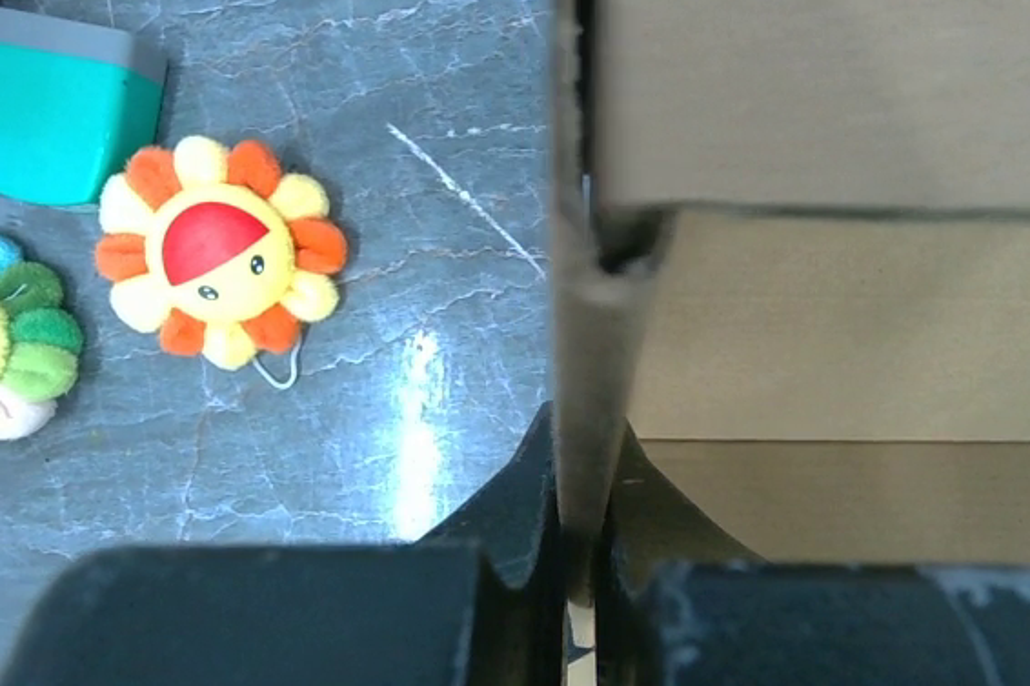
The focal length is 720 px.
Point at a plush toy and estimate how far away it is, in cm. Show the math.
Pixel: (42, 339)
Endpoints: (41, 266), (41, 426)
Size in pixels = 426 − 266 = 160 px
True size ≈ 4.8 cm
Distance = focal length × true size ÷ size in pixels = 720 × 4.8 ÷ 160 = 21.6 cm
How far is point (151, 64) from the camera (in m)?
0.21
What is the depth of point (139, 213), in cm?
19.7
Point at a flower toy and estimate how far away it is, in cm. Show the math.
Pixel: (221, 248)
Endpoints: (99, 244), (344, 262)
Size in pixels = √((344 − 99)² + (262 − 244)²) = 246 px
True size ≈ 6.6 cm
Distance = focal length × true size ÷ size in pixels = 720 × 6.6 ÷ 246 = 19.3 cm
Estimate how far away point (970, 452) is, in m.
0.22
